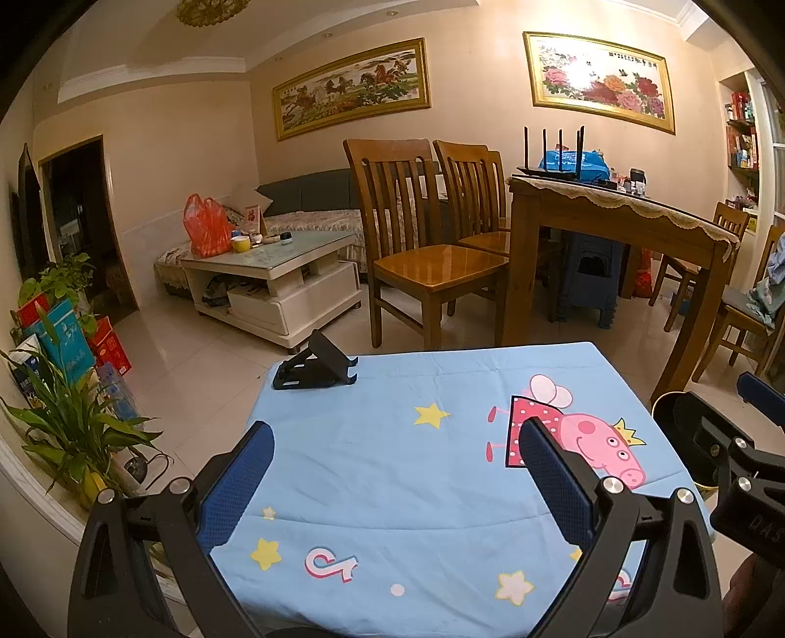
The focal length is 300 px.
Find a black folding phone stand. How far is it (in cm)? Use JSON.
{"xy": [320, 366], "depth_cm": 50.9}
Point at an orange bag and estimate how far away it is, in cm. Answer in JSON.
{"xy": [205, 222], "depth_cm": 149.3}
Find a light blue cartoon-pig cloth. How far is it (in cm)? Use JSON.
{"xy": [396, 512], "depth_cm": 29.0}
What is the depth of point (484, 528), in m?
0.261
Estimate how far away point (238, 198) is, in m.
2.817
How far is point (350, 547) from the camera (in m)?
0.255
